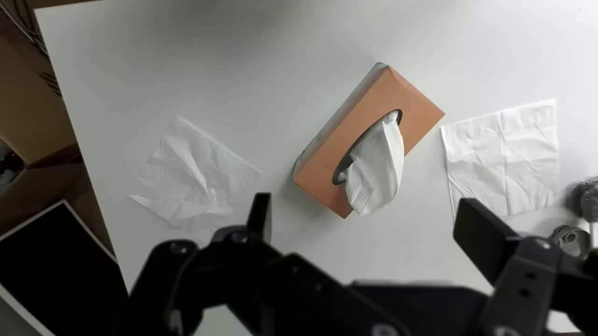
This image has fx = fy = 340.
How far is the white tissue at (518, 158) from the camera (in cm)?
62.5
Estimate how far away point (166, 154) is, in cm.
70.7
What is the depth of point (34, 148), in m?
1.022
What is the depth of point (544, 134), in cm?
64.6
